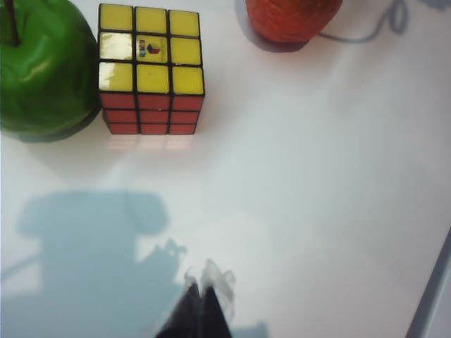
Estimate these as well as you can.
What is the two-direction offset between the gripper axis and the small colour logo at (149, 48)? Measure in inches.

1.5 inches to the left / 2.0 inches up

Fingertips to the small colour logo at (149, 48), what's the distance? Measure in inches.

5.5 inches

